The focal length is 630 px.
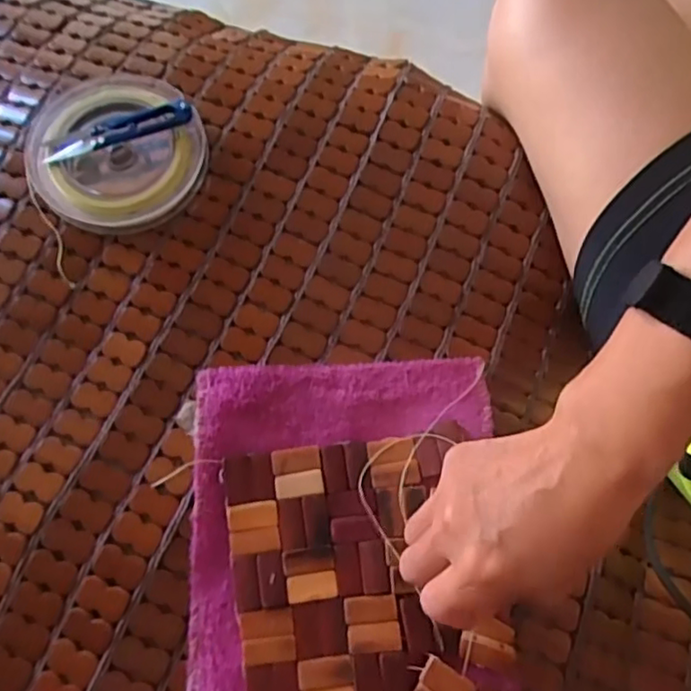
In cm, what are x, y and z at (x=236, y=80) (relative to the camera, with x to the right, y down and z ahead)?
(-8.0, -19.5, 46.2)

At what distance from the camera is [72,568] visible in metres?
0.346

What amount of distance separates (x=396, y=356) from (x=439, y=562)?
0.137 m

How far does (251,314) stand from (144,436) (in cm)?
10.0

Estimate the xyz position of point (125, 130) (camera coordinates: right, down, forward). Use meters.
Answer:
(-0.146, -0.142, 0.416)

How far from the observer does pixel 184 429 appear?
14.76 inches

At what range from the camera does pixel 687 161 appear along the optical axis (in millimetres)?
346

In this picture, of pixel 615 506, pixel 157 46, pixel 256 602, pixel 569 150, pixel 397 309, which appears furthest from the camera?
pixel 157 46

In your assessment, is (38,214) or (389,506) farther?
(38,214)

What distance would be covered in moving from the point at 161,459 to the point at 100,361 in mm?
76

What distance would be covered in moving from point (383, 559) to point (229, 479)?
0.321ft

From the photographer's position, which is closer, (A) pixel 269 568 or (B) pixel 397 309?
(A) pixel 269 568

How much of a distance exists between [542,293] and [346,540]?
213mm

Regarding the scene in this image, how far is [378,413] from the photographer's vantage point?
14.99 inches

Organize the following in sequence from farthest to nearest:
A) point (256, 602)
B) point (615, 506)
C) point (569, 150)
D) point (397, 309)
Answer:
1. point (397, 309)
2. point (569, 150)
3. point (256, 602)
4. point (615, 506)

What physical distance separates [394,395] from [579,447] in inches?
5.09

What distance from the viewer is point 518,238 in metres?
0.430

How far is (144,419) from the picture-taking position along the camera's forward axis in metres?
0.378

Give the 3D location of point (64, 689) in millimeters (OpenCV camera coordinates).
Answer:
(-148, 182, 332)

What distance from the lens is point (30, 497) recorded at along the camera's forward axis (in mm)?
357

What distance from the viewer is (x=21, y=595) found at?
343 mm

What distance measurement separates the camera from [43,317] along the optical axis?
39.7 centimetres
